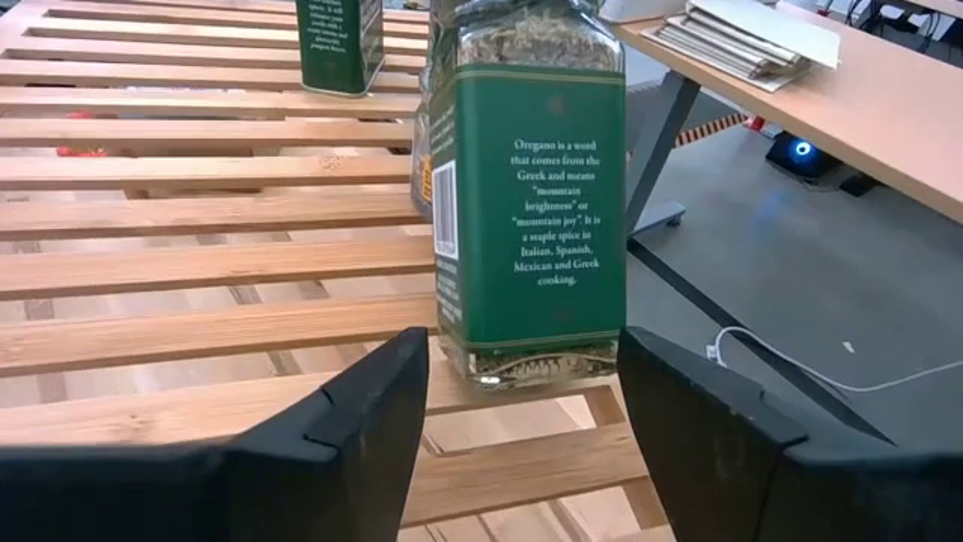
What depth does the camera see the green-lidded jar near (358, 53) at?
22.9 centimetres

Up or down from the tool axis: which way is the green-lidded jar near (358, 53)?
Up

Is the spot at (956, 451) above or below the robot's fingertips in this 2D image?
Below

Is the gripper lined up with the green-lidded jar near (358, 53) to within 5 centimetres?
No

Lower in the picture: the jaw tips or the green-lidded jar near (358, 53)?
The jaw tips

